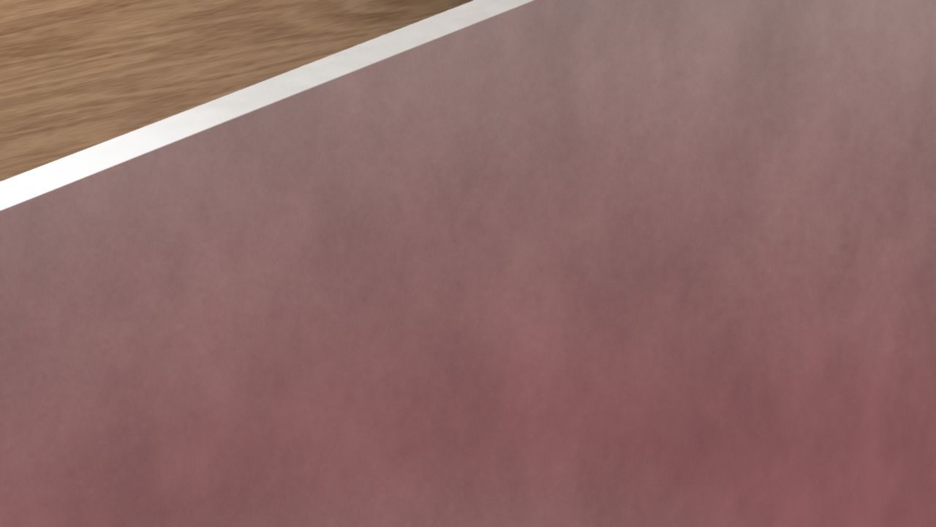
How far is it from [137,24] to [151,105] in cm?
4.3

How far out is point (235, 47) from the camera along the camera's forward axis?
5.912ft

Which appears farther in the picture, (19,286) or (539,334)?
(539,334)

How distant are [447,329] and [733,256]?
185 millimetres

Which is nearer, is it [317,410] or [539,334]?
[317,410]

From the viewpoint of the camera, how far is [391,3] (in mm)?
1851

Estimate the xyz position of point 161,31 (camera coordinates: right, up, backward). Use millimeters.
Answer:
(-155, 117, -1775)

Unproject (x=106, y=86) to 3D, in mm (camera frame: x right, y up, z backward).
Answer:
(-182, 89, -1763)

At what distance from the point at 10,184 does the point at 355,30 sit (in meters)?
0.860

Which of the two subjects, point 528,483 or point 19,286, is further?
point 528,483

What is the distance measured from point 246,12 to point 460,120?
0.672m

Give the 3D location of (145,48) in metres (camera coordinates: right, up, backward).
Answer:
(-0.163, 0.108, -1.772)

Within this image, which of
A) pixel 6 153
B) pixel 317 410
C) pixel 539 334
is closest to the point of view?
pixel 317 410

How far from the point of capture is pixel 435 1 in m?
1.867

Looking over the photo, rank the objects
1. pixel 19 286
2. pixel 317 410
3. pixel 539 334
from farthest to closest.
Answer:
pixel 539 334 > pixel 317 410 > pixel 19 286

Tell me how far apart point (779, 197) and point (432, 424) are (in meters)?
0.231

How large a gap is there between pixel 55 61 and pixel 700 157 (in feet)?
1.822

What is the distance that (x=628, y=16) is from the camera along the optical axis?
4.011 ft

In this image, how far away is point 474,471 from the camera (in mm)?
1174

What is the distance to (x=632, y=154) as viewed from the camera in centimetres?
123.5

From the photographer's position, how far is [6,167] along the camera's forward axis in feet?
5.709

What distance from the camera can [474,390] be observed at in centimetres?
116.8

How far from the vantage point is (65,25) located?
1743 mm
